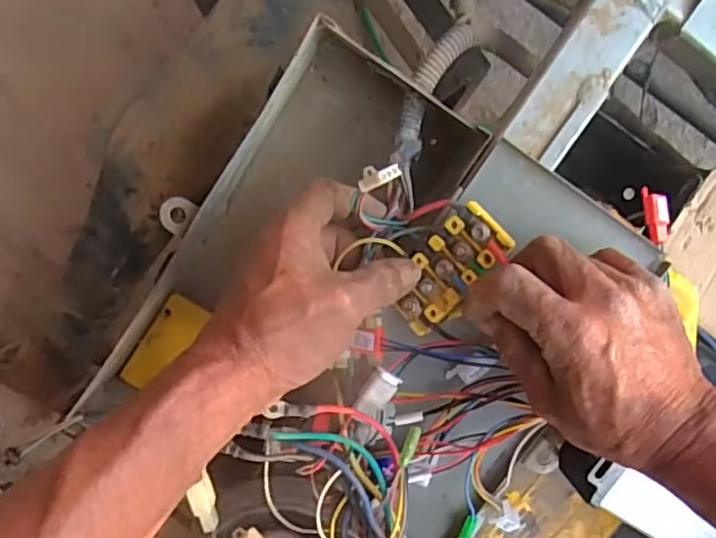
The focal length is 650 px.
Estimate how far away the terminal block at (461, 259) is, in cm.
38.0
